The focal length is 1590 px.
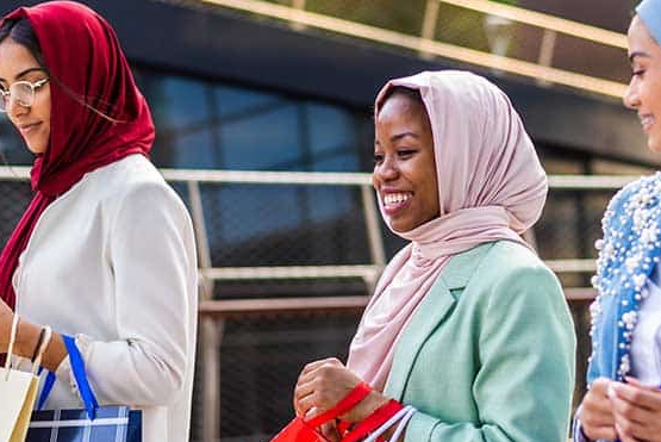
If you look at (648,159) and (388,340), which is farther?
(648,159)

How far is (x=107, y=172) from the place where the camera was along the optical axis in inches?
126

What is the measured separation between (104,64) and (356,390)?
0.93 metres

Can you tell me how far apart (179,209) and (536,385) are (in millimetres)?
896

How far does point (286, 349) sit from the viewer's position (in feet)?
45.7

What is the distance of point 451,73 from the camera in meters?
2.98

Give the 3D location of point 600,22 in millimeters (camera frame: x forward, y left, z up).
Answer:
(50265, -8575, 6309)

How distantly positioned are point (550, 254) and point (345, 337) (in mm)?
2243

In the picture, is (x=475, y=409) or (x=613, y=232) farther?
(x=475, y=409)

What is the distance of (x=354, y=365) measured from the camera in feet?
9.79

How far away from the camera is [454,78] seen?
114 inches

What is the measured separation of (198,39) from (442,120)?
12.5 metres

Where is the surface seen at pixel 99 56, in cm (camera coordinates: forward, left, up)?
(323, 47, 33)

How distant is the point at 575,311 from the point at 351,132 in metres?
6.02

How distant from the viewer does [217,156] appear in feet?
51.1

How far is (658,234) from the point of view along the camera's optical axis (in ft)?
7.30

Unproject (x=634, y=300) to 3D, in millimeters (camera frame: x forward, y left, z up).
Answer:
(2201, -421, -111)

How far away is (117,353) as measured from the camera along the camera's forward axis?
3.02 meters

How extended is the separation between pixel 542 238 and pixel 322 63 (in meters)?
2.84

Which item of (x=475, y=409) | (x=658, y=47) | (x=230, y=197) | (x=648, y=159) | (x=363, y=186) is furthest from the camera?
(x=648, y=159)

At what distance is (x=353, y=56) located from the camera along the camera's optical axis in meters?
15.9

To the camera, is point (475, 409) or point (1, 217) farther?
point (1, 217)

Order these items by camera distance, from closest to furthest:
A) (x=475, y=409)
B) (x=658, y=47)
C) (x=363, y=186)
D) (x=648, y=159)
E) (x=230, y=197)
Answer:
(x=658, y=47) → (x=475, y=409) → (x=363, y=186) → (x=230, y=197) → (x=648, y=159)
